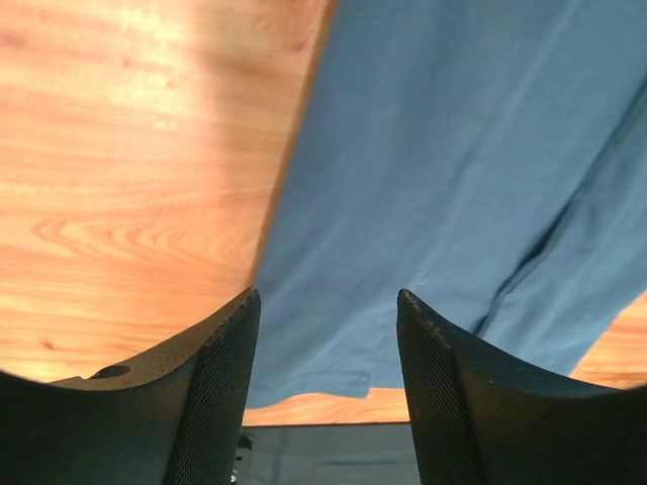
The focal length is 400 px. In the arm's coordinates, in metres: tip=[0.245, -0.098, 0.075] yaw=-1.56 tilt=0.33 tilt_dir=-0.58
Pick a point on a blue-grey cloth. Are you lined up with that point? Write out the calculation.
Blue-grey cloth: at (468, 171)
Going straight down, the gripper lands at: (305, 216)
Gap right in the picture ≈ 0.083 m
Gap up in the picture ≈ 0.021 m
Picture right, in the arm's axes = (cos(yaw), sin(yaw)) = (cos(-1.56), sin(-1.56)) = (0.011, -1.000)
Picture up, in the arm's axes = (-sin(yaw), cos(yaw)) = (1.000, 0.011)
Move = gap right * picture right + gap up * picture up = 0.083 * (0.011, -1.000) + 0.021 * (1.000, 0.011) = (0.022, -0.083) m
Goal = tip + move = (0.245, -0.098) + (0.022, -0.083) = (0.267, -0.181) m
Distance to move = sqrt(0.022^2 + (-0.083)^2) = 0.086 m
Lined up (within 0.02 m)? 0.086 >= 0.02, so no
